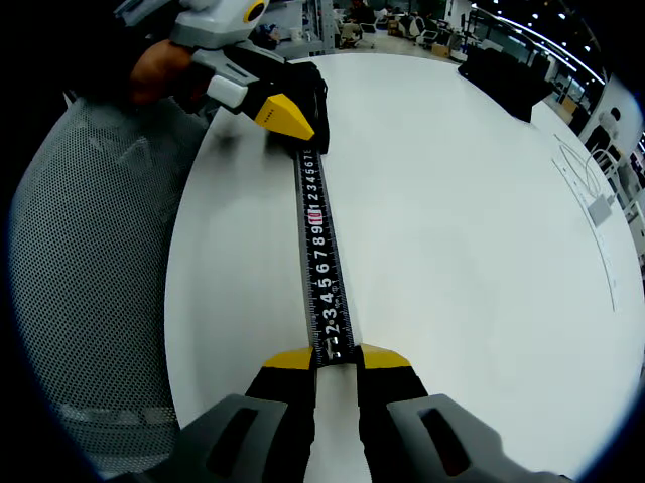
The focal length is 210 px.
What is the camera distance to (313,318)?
4.76 inches

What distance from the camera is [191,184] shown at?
0.653ft

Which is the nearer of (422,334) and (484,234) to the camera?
(422,334)

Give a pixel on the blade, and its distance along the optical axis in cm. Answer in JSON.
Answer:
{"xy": [320, 257], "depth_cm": 13.8}

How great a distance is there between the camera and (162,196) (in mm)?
185

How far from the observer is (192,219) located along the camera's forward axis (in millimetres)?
177

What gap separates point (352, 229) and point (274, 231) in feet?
0.199

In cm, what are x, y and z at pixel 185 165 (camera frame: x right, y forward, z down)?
(-19.1, 22.1, -10.8)

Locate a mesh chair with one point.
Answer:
(91, 271)

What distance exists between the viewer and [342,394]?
112 millimetres

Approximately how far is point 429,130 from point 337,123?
0.115 m

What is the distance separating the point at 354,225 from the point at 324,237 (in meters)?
0.031

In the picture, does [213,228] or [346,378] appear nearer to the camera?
[346,378]

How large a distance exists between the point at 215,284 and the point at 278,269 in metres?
0.055

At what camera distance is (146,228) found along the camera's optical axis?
16.3 cm

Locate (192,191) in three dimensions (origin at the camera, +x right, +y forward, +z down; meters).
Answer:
(-0.151, 0.194, -0.061)

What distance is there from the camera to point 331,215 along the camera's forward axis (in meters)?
0.151

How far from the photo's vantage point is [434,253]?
150 mm

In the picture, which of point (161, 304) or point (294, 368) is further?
point (161, 304)

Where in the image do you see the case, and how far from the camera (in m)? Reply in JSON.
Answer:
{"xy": [301, 94], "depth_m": 0.145}
